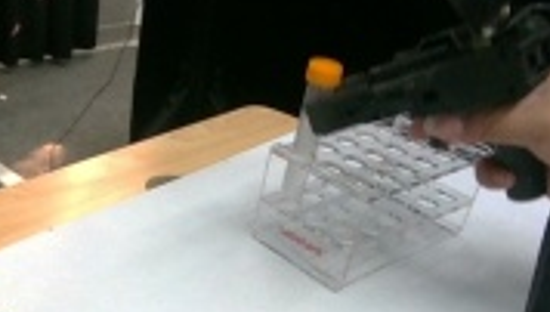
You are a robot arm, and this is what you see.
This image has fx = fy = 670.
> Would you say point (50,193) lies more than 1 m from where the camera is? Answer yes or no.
no
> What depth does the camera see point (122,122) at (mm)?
roughly 2242 mm
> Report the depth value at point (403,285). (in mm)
roughly 475 mm
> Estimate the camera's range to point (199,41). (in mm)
roughly 1665 mm
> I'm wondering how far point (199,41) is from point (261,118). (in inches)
roughly 37.0 in
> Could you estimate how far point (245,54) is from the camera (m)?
roughly 1.635 m
